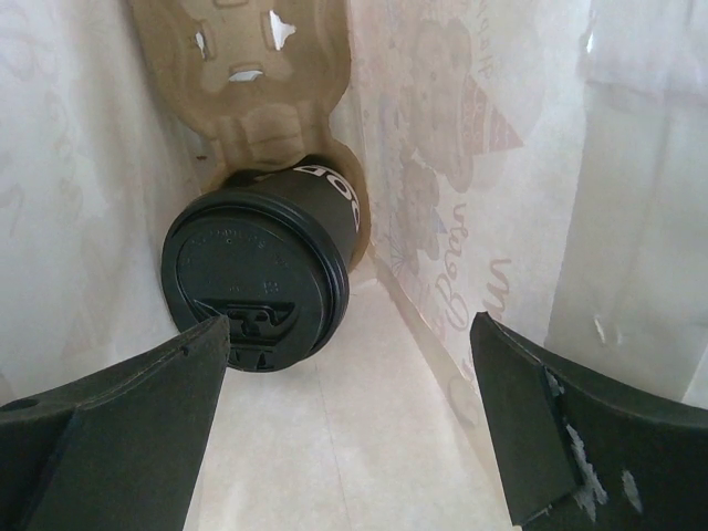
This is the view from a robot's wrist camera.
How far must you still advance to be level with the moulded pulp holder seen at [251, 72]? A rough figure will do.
15 centimetres
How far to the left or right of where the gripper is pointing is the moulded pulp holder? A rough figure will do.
5 centimetres to the left
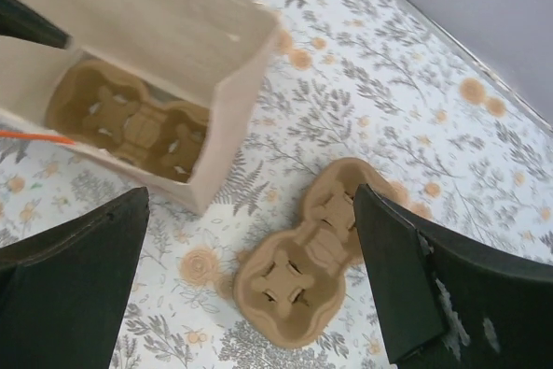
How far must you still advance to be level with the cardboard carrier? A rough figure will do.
25 centimetres
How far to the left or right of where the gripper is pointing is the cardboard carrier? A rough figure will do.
12 centimetres to the left
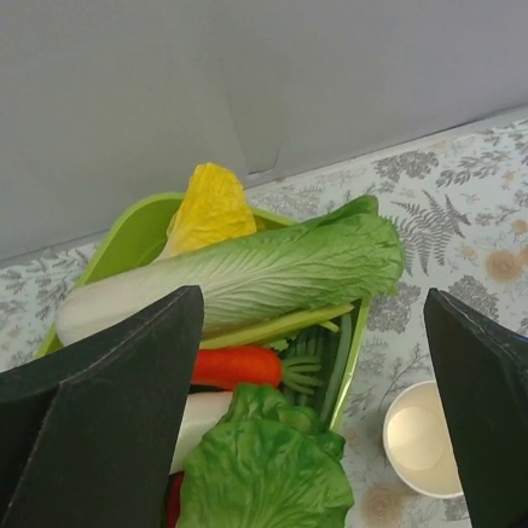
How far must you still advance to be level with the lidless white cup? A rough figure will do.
6 centimetres
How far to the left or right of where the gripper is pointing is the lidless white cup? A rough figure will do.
10 centimetres to the right
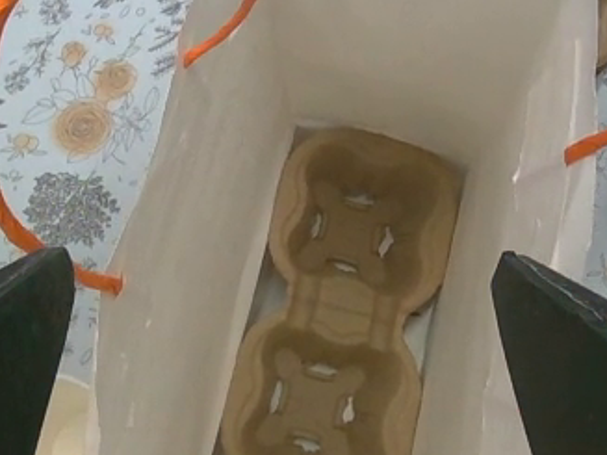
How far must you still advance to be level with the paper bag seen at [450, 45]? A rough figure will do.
16 centimetres
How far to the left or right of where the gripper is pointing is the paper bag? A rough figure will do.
7 centimetres to the right
